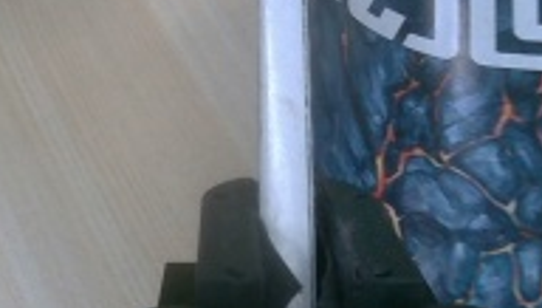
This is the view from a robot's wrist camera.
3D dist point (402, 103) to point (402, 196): 1.1 inches.
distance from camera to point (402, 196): 7.0 inches.
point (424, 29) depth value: 7.5 inches.
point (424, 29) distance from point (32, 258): 5.5 inches.
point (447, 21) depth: 7.6 inches.
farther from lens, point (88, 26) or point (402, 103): Point (88, 26).
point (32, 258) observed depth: 7.4 inches.
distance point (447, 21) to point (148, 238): 4.4 inches.
